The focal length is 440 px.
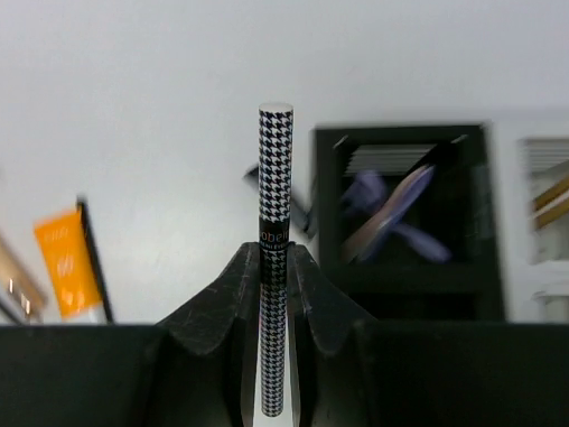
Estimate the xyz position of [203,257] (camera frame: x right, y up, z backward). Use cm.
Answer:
(-7.2, -3.8, -39.1)

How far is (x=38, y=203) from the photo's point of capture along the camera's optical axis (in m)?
0.40

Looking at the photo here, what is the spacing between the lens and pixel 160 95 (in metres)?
0.41

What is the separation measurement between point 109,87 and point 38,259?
0.17 m

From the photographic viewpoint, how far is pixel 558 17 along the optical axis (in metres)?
0.41

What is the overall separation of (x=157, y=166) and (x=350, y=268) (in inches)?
8.86

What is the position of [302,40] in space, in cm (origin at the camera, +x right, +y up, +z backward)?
(1.8, 16.6, -41.7)

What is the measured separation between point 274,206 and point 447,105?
1.069ft

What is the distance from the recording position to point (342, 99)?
0.41 meters

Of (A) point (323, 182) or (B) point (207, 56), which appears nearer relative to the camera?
(A) point (323, 182)

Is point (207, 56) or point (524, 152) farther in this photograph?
point (207, 56)

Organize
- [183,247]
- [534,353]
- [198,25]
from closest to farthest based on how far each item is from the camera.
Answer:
[534,353] < [183,247] < [198,25]

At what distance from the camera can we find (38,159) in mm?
408

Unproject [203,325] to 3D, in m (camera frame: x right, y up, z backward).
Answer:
(-0.015, -0.020, -0.080)

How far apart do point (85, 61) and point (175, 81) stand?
94 millimetres

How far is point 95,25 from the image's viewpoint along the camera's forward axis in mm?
425

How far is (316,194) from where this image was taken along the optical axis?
26.8cm

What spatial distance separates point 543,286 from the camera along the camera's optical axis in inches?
10.02

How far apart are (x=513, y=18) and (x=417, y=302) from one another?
1.026 ft

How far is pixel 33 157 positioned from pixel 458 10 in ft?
1.41

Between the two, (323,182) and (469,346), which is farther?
(323,182)

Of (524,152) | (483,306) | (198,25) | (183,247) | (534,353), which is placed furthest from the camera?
(198,25)

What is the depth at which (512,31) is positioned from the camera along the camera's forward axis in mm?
412
